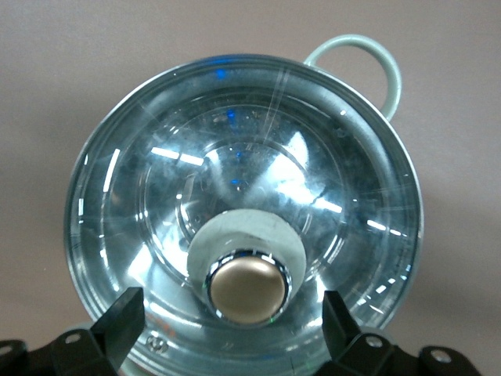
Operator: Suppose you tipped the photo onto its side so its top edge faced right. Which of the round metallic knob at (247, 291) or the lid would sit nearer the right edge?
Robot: The lid.
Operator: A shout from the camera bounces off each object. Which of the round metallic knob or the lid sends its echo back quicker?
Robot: The round metallic knob.
